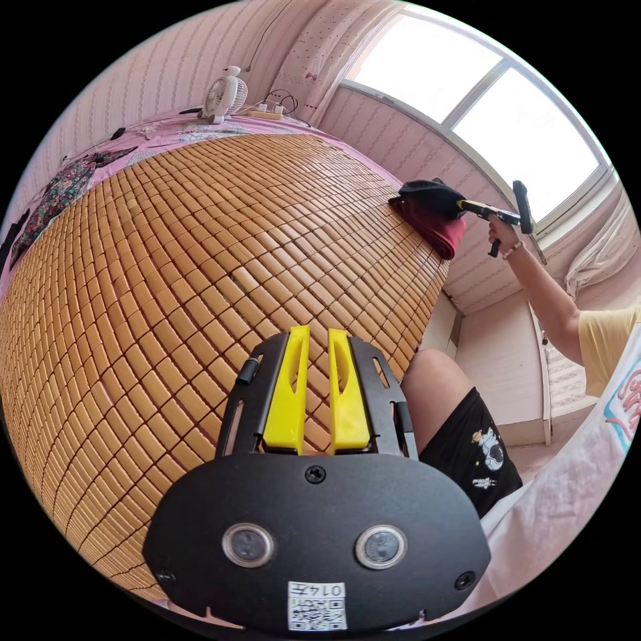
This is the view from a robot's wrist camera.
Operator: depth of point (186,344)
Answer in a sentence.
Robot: The z-distance from the camera to point (186,344) is 139mm.
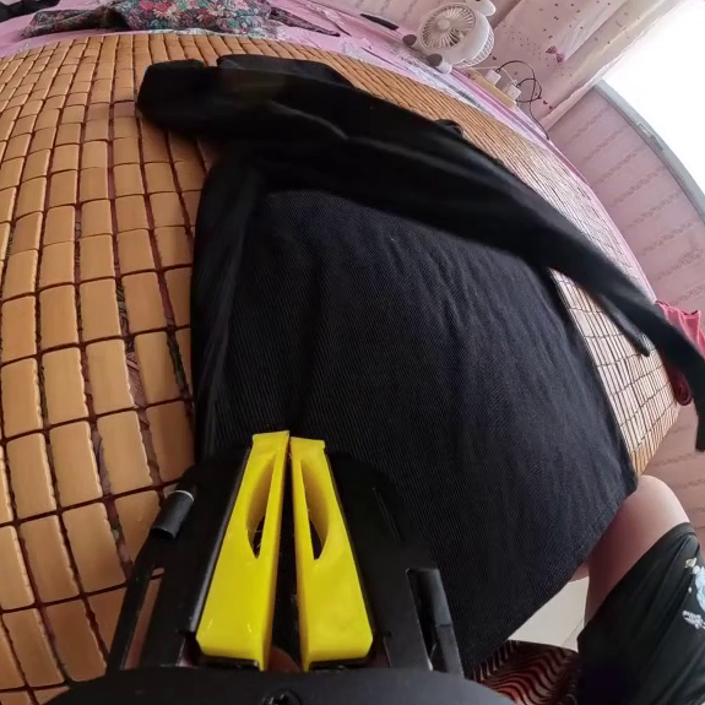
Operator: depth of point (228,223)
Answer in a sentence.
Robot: The z-distance from the camera to point (228,223) is 210mm.
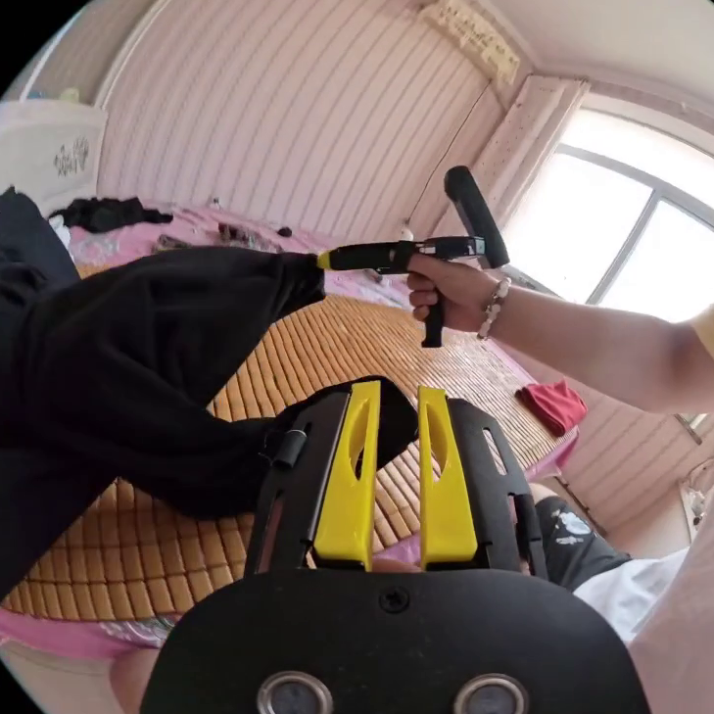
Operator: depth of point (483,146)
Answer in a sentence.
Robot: The z-distance from the camera to point (483,146) is 1914mm.
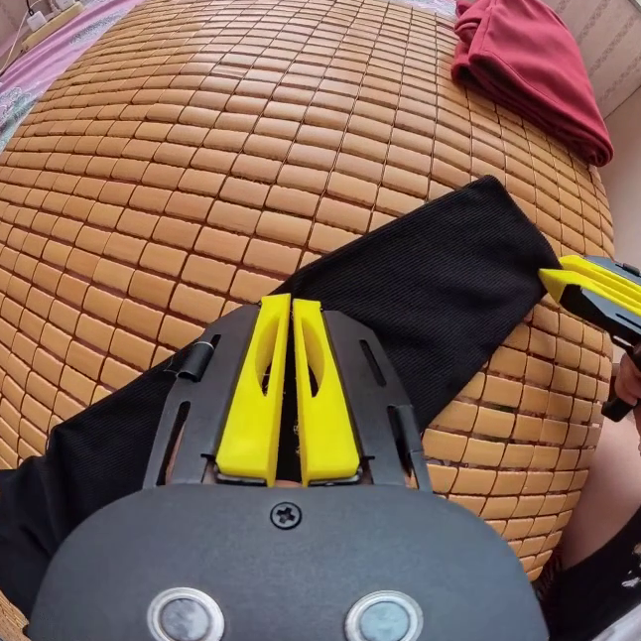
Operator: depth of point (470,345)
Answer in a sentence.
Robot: The z-distance from the camera to point (470,345) is 168mm.
